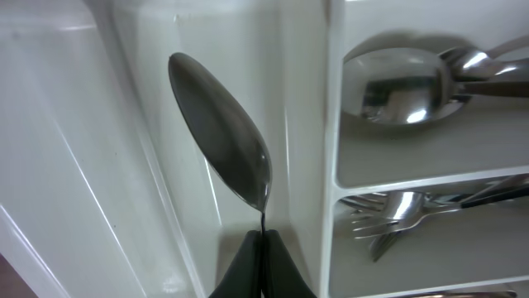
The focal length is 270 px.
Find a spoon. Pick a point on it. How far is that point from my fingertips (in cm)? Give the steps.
Where the fingertips would meet: pixel (262, 244), depth ≈ 9.5 cm
Spoon: pixel (397, 79), depth ≈ 14.8 cm
Forward = object depth - fingertip depth = 14.8 - 9.5 = 5.3 cm
Right of the fingertips ≈ 7.4 cm
Down from the fingertips ≈ -7.3 cm
Total distance = √(forward² + right² + down²) = √(5.3² + 7.4² + (-7.3)²) = 11.7 cm
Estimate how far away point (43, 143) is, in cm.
15.9
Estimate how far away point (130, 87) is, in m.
0.147
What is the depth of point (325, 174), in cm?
13.2
